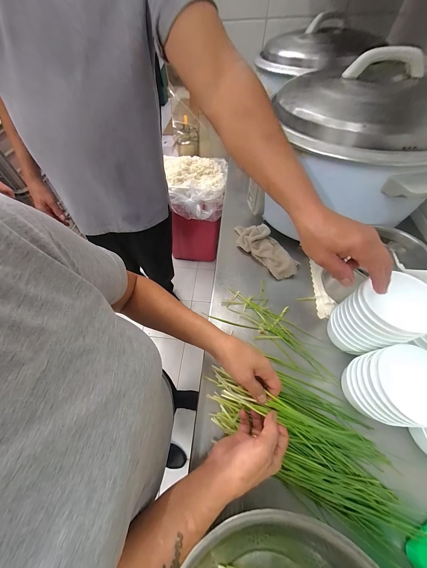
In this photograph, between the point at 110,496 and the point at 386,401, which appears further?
the point at 386,401

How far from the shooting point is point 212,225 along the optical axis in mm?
1271

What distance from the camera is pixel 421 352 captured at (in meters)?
0.300

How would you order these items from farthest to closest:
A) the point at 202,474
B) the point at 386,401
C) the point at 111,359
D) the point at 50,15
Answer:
1. the point at 50,15
2. the point at 386,401
3. the point at 202,474
4. the point at 111,359

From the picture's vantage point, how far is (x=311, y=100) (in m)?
0.425

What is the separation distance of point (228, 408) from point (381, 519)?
245mm

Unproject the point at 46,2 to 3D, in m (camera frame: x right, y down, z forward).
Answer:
(-0.278, -0.464, 0.331)

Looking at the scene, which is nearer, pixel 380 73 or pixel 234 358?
pixel 234 358

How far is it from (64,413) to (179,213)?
46.00 inches

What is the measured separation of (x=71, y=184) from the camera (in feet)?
1.871

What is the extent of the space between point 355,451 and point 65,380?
1.440 ft

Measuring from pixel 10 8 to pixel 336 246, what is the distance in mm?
678

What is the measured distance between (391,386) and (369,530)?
202 millimetres

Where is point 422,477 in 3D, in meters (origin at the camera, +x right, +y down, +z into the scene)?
(0.384, 0.360, 0.381)

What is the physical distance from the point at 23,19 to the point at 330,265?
67.9 centimetres

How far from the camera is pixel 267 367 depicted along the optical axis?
0.292 metres

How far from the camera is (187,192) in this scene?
1.121 m

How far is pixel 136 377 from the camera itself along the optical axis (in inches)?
7.69

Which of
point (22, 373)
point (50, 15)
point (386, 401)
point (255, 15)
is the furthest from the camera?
point (255, 15)

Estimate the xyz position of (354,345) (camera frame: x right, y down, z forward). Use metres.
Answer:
(0.255, 0.113, 0.380)

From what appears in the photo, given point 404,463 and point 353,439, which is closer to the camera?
point 353,439

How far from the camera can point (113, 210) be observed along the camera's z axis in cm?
66.8

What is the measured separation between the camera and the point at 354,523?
28.2 centimetres
